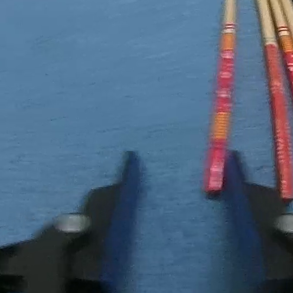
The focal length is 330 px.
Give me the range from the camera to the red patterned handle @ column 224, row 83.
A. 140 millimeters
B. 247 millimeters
A. 140 millimeters
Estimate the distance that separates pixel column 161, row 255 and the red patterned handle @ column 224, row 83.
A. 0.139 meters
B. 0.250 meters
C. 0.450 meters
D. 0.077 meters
D. 0.077 meters
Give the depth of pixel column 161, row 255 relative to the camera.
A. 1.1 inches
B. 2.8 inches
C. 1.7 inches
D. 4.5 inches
D. 4.5 inches
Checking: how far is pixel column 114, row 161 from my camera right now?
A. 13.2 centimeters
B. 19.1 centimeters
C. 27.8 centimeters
A. 13.2 centimeters
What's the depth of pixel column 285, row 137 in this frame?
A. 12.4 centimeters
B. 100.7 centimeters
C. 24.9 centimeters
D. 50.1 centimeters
A. 12.4 centimeters
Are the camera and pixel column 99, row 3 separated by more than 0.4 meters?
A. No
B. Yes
A. No
